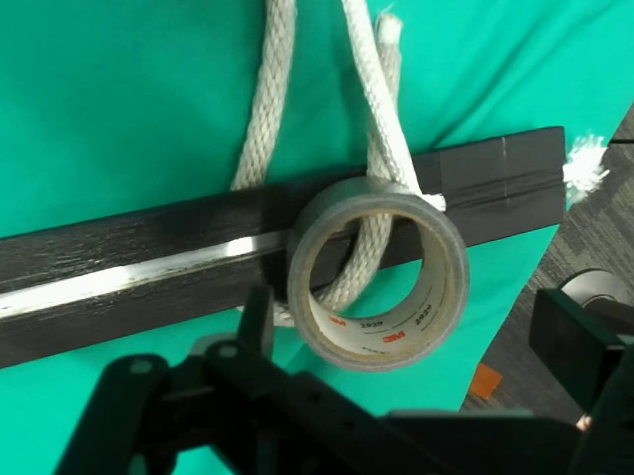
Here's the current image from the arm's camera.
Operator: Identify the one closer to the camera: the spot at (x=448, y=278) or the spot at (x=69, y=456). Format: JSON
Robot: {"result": "spot at (x=69, y=456)"}
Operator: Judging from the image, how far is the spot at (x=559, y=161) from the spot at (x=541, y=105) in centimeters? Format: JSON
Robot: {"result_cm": 4.7}
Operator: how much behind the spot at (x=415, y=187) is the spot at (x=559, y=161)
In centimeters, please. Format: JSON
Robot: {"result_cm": 5.1}
